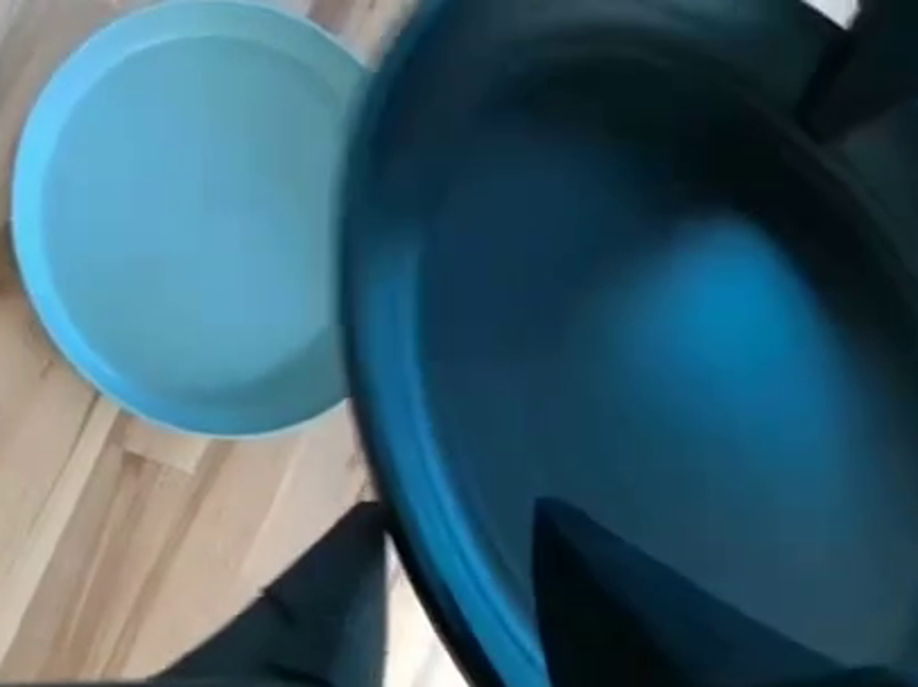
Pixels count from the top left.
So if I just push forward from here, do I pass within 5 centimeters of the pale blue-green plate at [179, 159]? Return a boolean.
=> false
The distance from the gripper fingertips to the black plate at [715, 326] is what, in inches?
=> I'd put it at 3.5 inches.
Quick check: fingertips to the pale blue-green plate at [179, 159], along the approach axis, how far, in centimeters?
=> The pale blue-green plate at [179, 159]: 23.8 centimeters.
